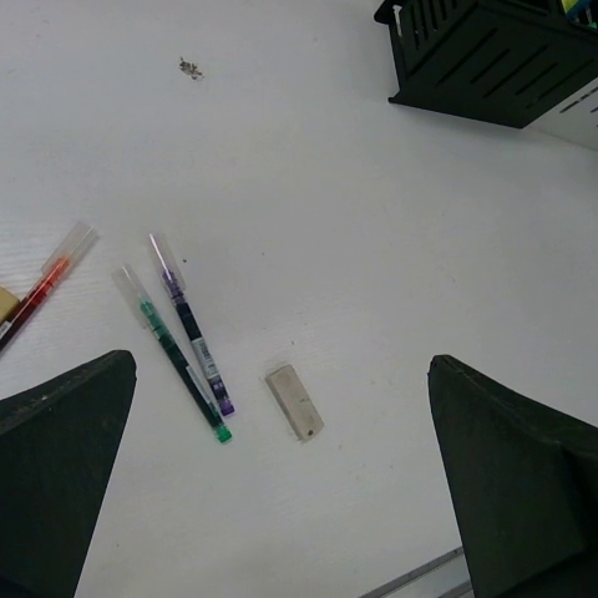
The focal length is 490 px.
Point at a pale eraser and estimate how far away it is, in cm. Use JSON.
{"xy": [294, 401], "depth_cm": 35.9}
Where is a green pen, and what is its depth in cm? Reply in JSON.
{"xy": [171, 353], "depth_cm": 33.6}
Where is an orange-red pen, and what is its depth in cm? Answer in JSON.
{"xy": [18, 315], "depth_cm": 30.4}
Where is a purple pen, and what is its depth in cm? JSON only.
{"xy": [189, 324], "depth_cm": 34.5}
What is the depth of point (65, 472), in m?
0.108
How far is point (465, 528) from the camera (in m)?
0.117
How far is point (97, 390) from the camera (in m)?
0.125
